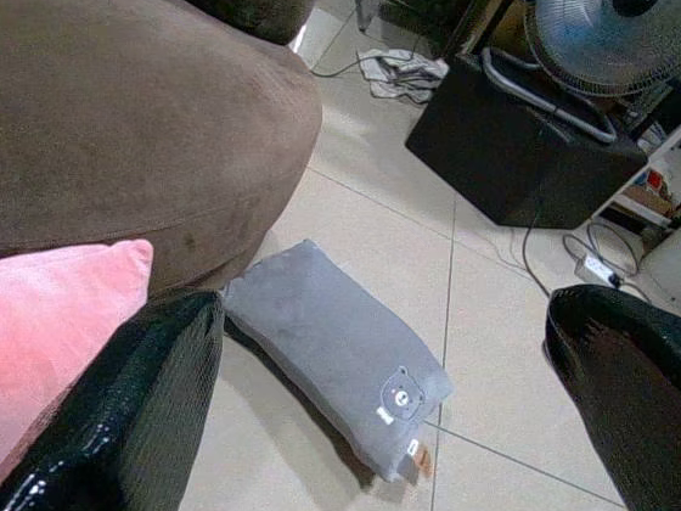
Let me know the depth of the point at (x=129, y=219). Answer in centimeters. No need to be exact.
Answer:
51 centimeters
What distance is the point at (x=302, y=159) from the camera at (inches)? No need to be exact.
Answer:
28 inches
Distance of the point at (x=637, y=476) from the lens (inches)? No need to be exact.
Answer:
3 inches
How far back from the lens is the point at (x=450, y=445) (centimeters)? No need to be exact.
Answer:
87 centimeters
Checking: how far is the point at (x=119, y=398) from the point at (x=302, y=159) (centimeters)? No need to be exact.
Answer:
67 centimeters
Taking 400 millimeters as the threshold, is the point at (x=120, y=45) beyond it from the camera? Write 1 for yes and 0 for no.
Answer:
1
